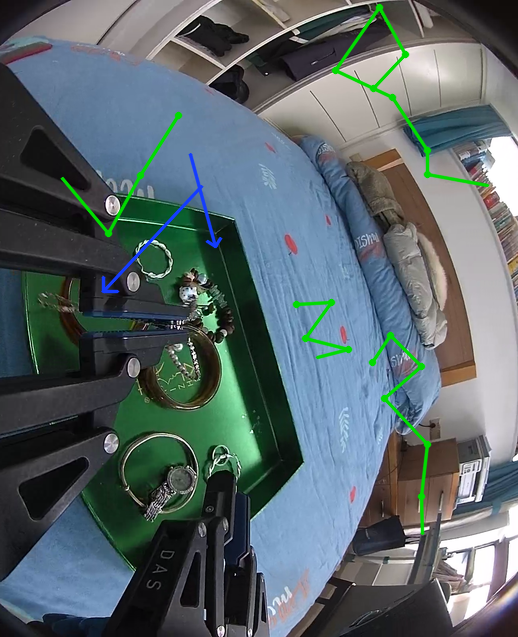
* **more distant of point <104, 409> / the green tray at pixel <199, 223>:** The green tray at pixel <199, 223>.
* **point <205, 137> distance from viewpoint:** 34 cm.
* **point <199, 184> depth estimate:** 29 cm.
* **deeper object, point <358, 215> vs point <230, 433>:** Point <358, 215>.
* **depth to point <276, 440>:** 26 cm.
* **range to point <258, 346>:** 27 cm.
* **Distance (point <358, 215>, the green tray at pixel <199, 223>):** 96 cm.
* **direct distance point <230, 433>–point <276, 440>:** 7 cm.
